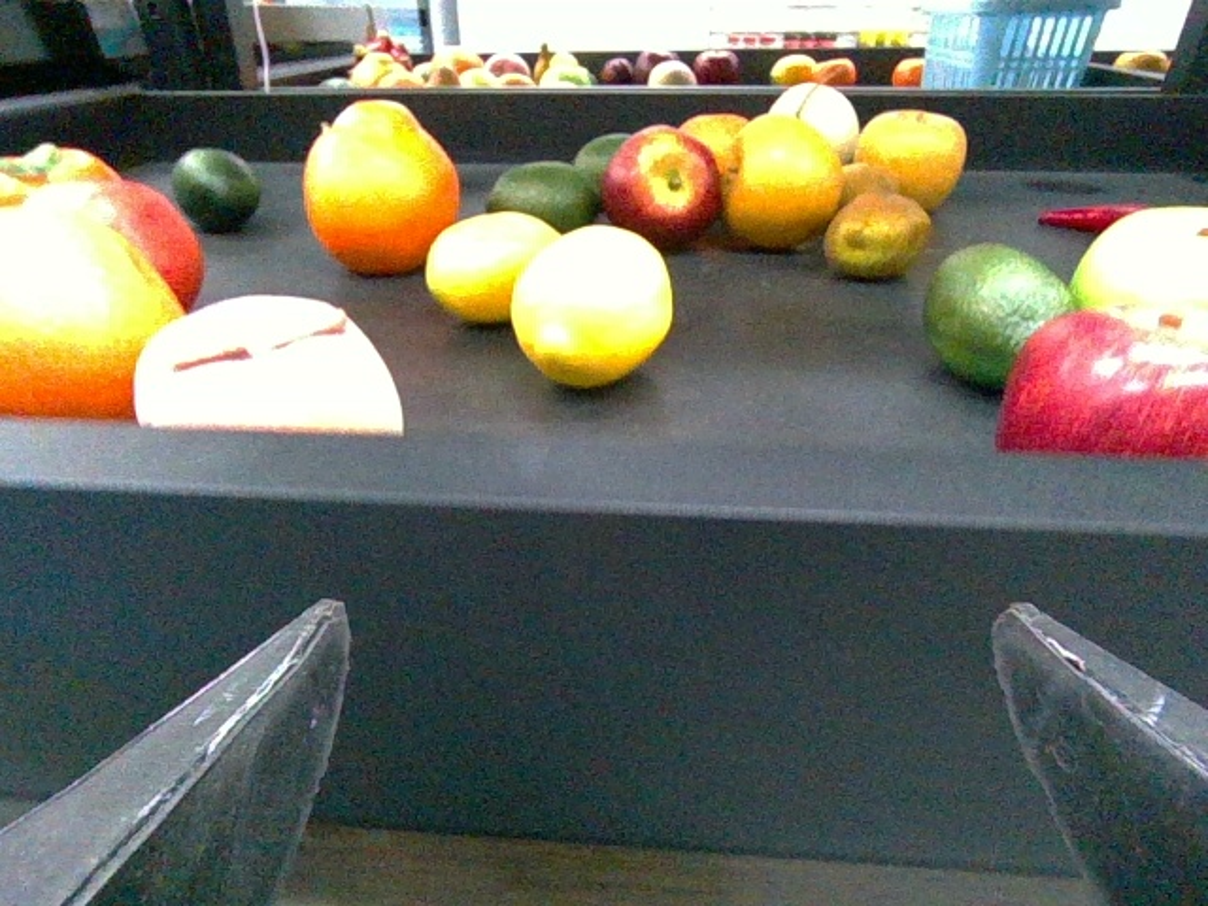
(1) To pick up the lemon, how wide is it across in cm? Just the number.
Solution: 7.9
